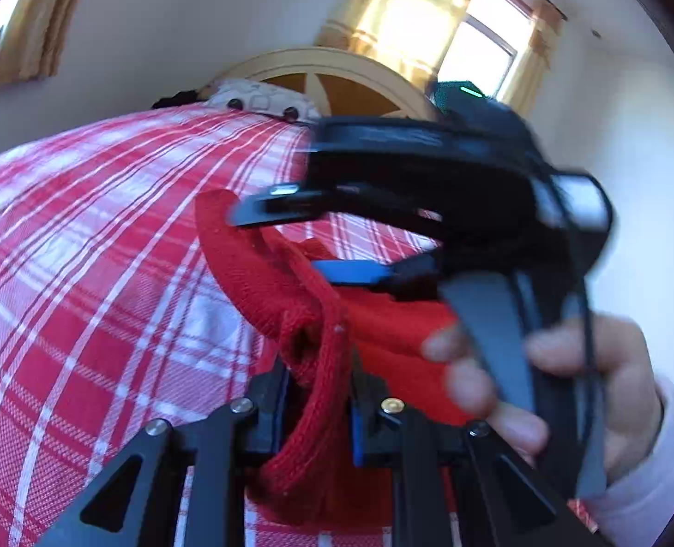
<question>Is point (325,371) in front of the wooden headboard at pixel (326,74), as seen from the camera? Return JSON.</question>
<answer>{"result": true}</answer>
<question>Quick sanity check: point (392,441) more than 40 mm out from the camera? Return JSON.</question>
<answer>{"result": true}</answer>
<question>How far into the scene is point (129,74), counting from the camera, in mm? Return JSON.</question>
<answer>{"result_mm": 1064}</answer>
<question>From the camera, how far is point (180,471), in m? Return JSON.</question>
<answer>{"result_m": 0.057}</answer>
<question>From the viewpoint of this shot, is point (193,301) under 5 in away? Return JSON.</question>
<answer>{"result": false}</answer>
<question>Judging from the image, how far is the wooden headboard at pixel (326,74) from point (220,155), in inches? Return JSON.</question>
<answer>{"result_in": 55.1}</answer>
